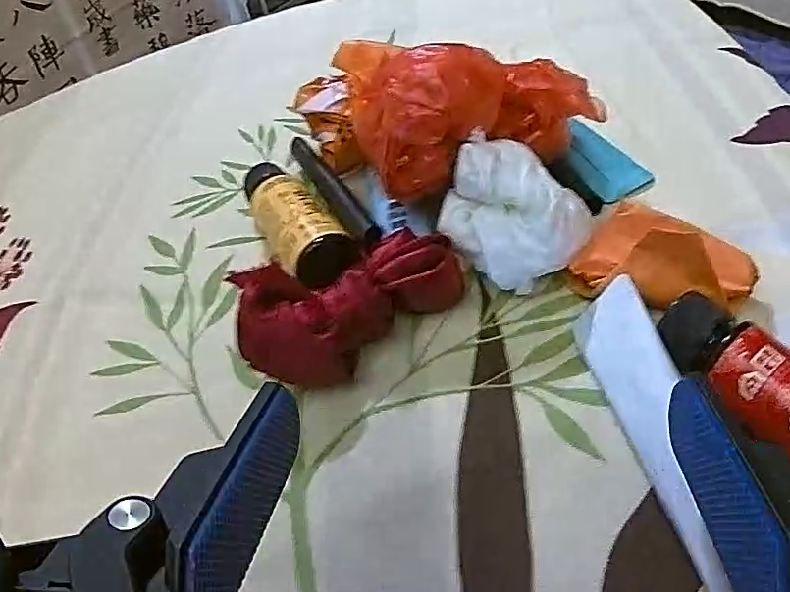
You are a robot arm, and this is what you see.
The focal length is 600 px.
Reading the image from its top edge downward, does the white wad come after the white card near (635, 372)?
A) yes
B) no
Answer:
B
Reading the photo as a north-up map, which of the white card near (635, 372) or the yellow bottle near (296, 225) would you reach first when walking in from its southern edge?
A) the yellow bottle
B) the white card
Answer:
B
To blur out the white card near (635, 372) for privacy, which half of the image can stay sharp, left or right?
A) right
B) left
Answer:
B
If the white card near (635, 372) rolls and bumps the yellow bottle near (296, 225), does the yellow bottle near (296, 225) get pushed right or left as the camera sees it?
A) left
B) right
Answer:
A
If I drag the white wad straight away from the yellow bottle near (296, 225), which way does it move in the image, left or right?
A) left
B) right
Answer:
B
